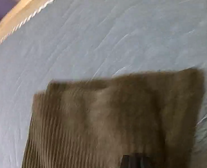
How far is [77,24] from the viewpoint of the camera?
0.360 m

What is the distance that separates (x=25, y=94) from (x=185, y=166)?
0.356 meters

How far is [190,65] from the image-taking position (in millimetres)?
184

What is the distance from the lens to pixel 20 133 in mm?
372

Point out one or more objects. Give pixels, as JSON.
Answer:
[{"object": "pants", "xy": [116, 120]}]

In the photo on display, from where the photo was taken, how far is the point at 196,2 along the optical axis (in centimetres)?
20.7

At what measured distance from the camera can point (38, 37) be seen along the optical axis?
46.8cm

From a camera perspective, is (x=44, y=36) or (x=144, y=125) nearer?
(x=144, y=125)

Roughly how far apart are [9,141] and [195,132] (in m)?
0.378

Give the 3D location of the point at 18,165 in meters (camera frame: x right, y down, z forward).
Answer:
(-0.157, 0.140, 0.342)

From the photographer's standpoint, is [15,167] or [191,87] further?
[15,167]

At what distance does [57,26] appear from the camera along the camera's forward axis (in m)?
0.417

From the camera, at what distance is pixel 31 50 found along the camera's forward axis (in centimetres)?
47.2

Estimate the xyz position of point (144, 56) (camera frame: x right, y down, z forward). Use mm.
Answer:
(44, -31, 229)

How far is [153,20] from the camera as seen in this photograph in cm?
24.1

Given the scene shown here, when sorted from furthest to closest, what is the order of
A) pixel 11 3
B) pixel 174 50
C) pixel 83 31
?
pixel 11 3 > pixel 83 31 > pixel 174 50

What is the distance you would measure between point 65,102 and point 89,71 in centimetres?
5.8

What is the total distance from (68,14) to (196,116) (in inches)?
12.90
